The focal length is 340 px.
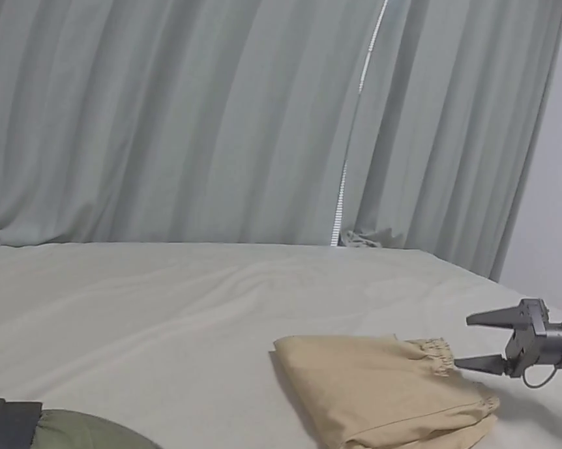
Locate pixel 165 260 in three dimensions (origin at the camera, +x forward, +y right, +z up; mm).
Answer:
(942, -308, -85)

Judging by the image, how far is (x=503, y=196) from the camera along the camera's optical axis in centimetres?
183.0

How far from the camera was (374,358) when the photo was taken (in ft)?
1.375

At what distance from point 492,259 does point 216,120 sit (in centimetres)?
179.3

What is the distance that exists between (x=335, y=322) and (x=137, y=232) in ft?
2.644

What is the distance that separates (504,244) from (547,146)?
28.47 inches

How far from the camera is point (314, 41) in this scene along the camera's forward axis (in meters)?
1.251

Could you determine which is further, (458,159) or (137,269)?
(458,159)

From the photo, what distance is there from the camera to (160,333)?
517mm

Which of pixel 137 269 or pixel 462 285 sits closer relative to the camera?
pixel 137 269

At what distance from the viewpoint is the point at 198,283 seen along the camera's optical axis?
775 millimetres

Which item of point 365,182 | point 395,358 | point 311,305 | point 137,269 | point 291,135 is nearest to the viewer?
point 395,358

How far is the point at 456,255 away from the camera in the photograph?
1798 millimetres

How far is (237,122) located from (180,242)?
1.425 ft

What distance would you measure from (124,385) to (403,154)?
4.692 feet

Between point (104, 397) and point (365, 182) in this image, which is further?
point (365, 182)

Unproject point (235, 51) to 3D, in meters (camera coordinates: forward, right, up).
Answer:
(1.162, -0.174, 0.568)

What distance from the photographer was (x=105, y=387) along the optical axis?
1.225 ft

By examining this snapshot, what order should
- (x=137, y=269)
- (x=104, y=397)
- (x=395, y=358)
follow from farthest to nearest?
(x=137, y=269) > (x=395, y=358) > (x=104, y=397)

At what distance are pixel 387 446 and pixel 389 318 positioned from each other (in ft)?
1.404

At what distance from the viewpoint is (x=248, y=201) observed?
1306 mm

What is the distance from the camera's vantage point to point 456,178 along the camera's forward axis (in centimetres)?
171.1

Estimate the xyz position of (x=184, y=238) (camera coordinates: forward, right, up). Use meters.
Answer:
(1.239, -0.333, -0.038)
